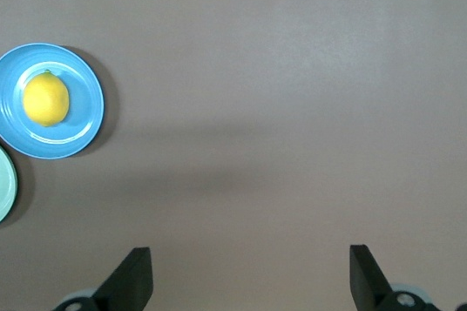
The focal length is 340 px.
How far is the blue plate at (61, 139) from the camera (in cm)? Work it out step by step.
Real size ≈ 19.5 cm
Opposite edges: (48, 43), (48, 158)
Apparent size = 158 - 43 = 115 px
Depth = focal length × real size / apparent size = 340 × 19.5 / 115 = 57.7 cm
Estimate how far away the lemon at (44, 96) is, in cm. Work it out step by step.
Real size ≈ 8.0 cm
Opposite edges: (34, 76), (57, 122)
Apparent size = √((57 - 34)² + (122 - 76)²) = 51 px
Depth = focal length × real size / apparent size = 340 × 8.0 / 51 = 53.3 cm
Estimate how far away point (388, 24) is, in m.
0.583
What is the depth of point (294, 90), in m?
0.596
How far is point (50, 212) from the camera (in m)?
0.618
